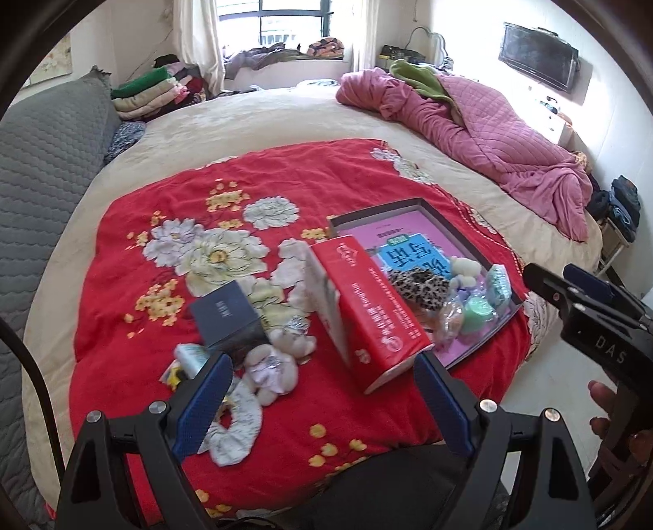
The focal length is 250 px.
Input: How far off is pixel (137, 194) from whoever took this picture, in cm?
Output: 51.5 cm
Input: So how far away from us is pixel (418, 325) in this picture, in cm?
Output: 25.5 cm
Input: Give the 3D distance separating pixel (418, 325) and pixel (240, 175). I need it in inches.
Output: 20.9 in
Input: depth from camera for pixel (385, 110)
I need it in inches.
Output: 37.0 in
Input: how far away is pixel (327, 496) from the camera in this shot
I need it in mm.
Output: 202 mm
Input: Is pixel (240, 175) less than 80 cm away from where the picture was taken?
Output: yes
